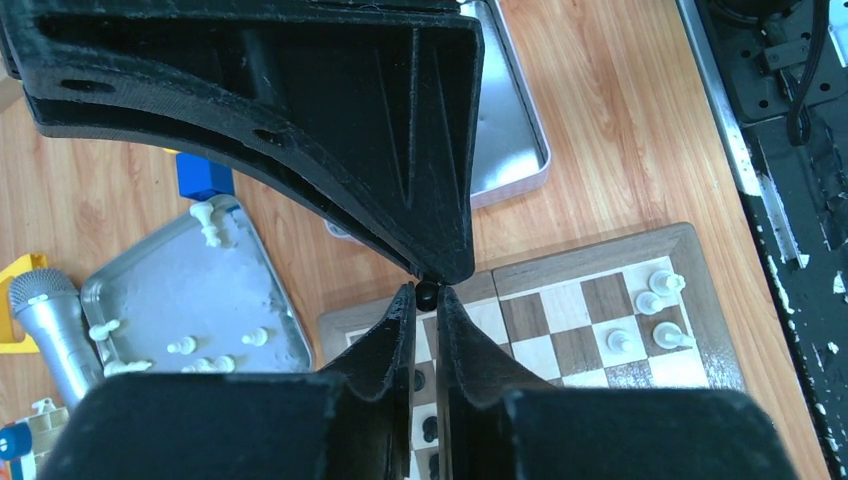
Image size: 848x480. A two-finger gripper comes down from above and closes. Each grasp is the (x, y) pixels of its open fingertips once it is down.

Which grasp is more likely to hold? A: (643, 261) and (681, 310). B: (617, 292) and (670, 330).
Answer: A

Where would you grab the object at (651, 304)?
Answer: [[635, 278], [682, 306]]

